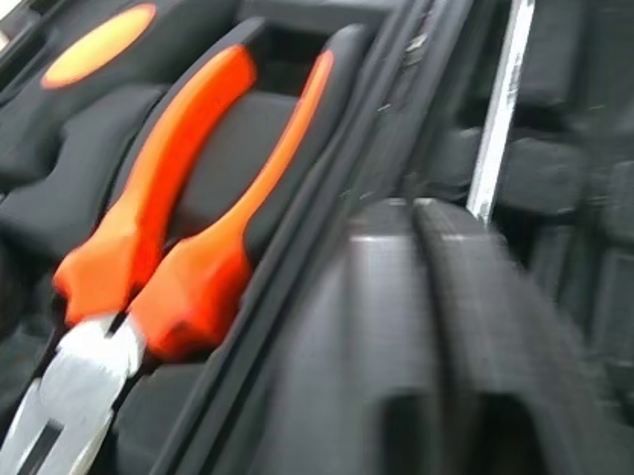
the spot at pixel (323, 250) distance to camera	12 cm
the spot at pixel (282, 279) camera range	12 cm
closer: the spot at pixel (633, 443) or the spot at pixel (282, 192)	The spot at pixel (633, 443)
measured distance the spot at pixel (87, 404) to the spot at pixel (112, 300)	2 cm
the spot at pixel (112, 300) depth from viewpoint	13 cm
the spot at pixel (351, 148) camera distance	13 cm
